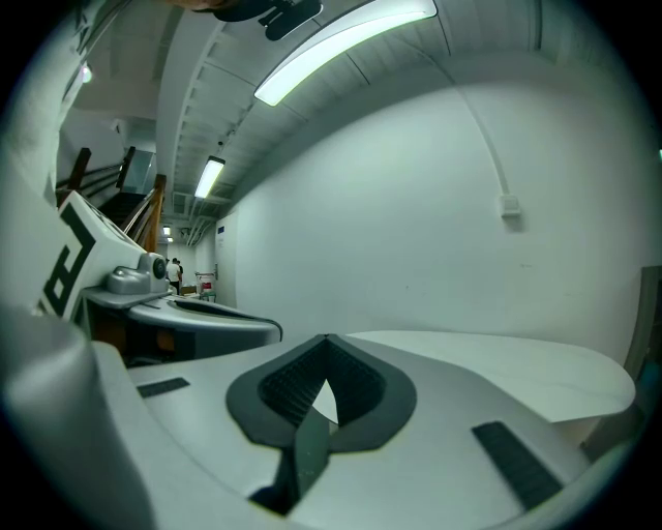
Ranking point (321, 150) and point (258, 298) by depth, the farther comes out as point (258, 298).
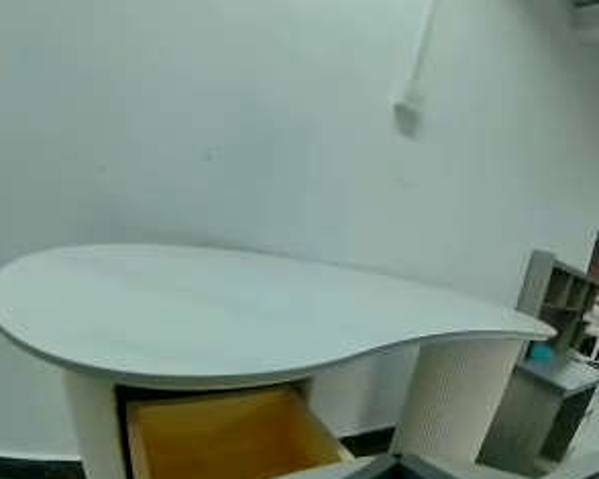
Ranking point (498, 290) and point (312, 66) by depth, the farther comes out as point (498, 290).
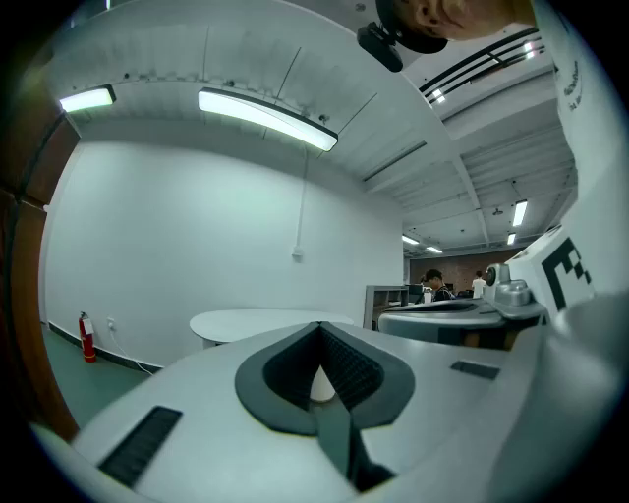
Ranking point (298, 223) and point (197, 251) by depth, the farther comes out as point (298, 223).
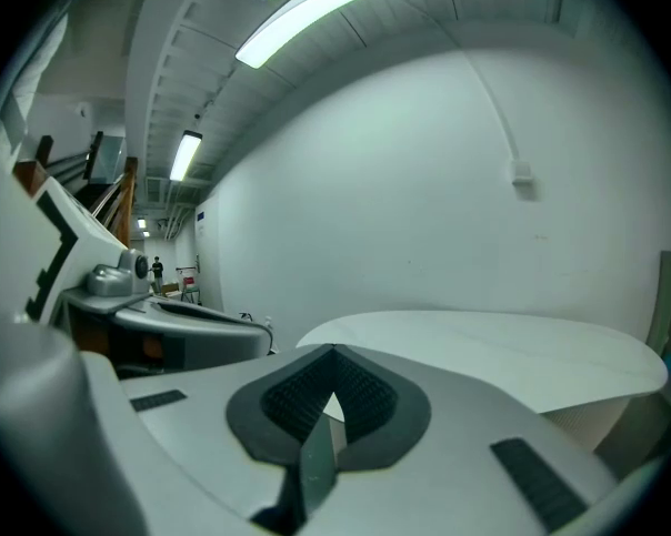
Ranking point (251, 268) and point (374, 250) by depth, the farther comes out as point (251, 268).
